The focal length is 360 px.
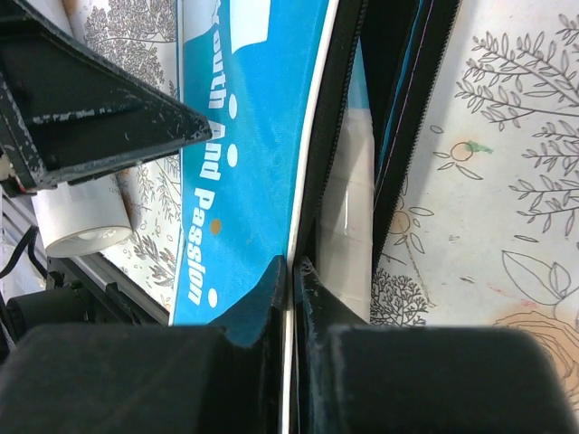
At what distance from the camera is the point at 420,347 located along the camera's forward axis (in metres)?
0.03

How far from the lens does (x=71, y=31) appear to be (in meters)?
0.34

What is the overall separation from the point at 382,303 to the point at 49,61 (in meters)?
0.18

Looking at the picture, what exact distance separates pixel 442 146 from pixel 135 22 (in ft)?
0.87

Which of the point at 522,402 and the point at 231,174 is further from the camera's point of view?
the point at 231,174

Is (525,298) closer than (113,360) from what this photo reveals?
No

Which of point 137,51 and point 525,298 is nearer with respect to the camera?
point 525,298

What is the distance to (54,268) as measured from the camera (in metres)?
0.42

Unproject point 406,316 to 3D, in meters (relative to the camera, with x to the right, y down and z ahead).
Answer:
(0.054, 0.045, 0.169)

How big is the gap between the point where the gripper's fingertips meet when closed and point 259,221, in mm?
24

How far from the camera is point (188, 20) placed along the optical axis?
0.784ft

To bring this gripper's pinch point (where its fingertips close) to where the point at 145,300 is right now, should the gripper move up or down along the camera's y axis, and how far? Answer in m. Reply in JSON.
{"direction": "down", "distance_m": 0.052}

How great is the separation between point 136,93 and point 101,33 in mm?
211

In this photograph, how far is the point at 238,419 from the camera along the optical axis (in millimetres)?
42

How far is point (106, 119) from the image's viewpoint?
0.16m

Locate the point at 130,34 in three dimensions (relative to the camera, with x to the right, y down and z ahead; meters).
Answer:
(-0.134, -0.154, 0.289)

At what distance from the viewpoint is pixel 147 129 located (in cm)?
16.8

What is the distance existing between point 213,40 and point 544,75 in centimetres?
15.7

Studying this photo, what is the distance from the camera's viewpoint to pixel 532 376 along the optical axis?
0.03 m

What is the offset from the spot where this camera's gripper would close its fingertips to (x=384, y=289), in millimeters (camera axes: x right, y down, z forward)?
(47, 15, 26)

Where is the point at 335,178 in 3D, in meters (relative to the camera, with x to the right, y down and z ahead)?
(0.016, -0.016, 0.137)

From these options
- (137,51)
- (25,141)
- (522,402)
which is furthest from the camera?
(137,51)

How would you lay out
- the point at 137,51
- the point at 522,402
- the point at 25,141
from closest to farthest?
the point at 522,402 → the point at 25,141 → the point at 137,51

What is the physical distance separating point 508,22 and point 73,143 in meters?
0.18

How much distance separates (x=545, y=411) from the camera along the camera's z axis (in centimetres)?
2.9

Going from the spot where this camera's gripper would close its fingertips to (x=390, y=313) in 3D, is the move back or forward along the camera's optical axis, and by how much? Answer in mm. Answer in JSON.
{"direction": "forward", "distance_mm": 24}

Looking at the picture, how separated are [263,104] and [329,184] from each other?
0.04 metres
